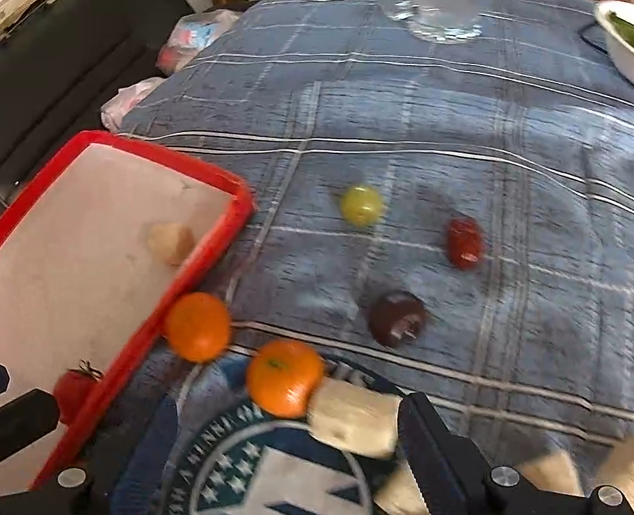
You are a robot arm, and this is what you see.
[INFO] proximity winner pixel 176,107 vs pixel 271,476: pixel 271,476
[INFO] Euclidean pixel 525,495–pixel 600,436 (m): 0.125
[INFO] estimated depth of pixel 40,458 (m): 0.170
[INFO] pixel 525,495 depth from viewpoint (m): 0.063
